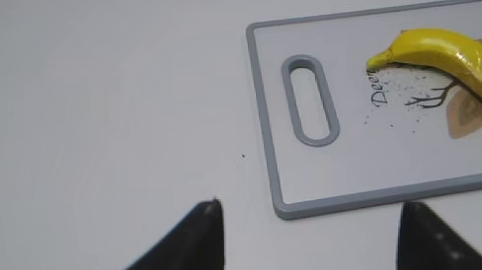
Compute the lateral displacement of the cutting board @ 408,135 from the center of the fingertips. Right: 8.6 cm
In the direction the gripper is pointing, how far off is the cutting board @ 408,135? 27.4 cm
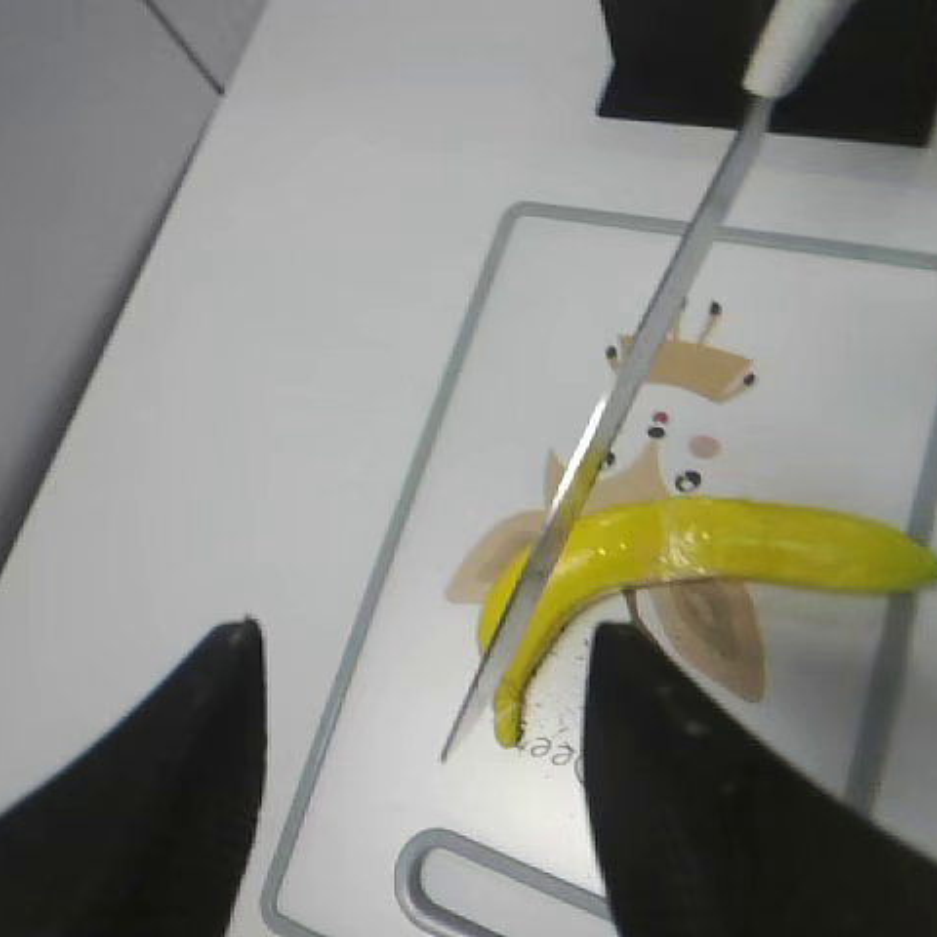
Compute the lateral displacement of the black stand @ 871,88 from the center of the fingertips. Right: 19.5 cm
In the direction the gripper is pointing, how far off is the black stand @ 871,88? 33.9 cm
